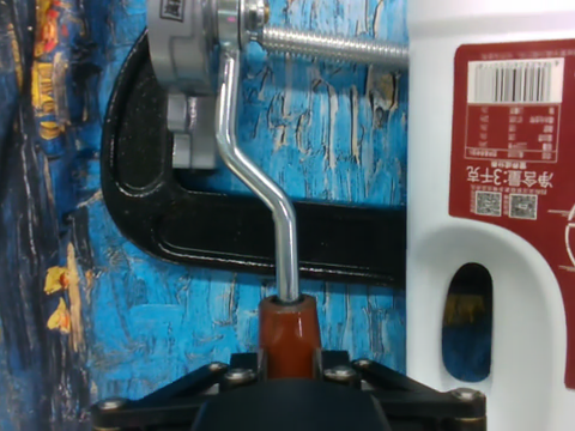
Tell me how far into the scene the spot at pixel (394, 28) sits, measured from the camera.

30.0 cm

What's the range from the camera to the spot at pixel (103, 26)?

29.5 cm

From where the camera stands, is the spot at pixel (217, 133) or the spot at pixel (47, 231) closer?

The spot at pixel (217, 133)

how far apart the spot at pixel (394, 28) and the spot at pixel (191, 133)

12.8 cm

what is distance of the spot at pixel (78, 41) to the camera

29.0 cm

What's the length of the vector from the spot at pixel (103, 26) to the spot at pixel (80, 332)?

17.3 cm

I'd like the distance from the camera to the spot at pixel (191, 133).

27.2 cm

